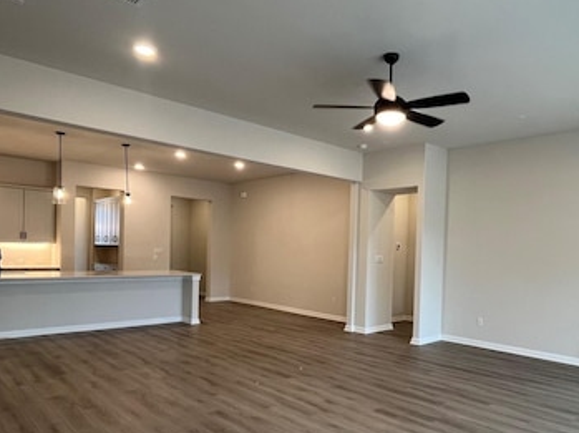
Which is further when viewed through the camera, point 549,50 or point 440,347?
point 440,347

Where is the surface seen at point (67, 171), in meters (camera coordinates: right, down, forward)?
(-4.06, -0.78, 9.07)

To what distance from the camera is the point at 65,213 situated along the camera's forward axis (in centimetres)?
936

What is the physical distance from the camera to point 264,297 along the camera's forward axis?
10303 millimetres

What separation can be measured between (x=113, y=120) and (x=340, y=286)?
5.13m

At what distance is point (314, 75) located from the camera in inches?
168

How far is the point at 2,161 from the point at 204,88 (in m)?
5.88

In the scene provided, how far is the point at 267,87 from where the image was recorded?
4.70 m

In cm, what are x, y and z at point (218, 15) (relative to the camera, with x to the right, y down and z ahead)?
(-47, -139, 339)

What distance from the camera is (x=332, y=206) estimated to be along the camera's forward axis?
29.3 feet

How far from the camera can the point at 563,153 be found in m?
5.49

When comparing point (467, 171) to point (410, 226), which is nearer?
point (467, 171)

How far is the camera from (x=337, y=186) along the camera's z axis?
349 inches

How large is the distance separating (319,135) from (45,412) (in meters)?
4.56

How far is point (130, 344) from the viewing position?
6.32m

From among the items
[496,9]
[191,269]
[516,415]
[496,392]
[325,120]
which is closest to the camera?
[496,9]

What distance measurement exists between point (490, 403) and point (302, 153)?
13.9 feet

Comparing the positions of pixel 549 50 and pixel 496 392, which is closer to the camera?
pixel 549 50

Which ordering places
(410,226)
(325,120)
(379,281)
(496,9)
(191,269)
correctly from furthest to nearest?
1. (191,269)
2. (410,226)
3. (379,281)
4. (325,120)
5. (496,9)

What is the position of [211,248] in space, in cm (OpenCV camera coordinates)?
(-179, 80, 1104)

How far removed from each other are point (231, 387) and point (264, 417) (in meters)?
0.88

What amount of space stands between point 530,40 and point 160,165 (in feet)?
24.0

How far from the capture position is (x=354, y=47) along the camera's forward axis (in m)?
3.64
